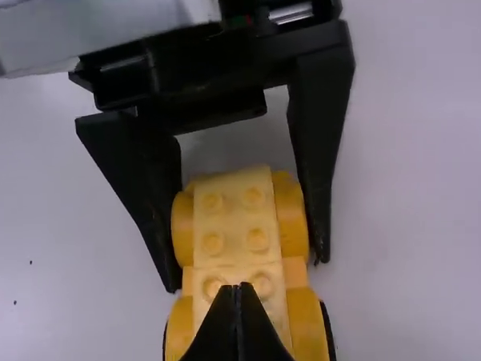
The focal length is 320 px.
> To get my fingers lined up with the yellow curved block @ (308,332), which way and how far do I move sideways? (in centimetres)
2.3 cm right to line up with the yellow curved block @ (308,332).
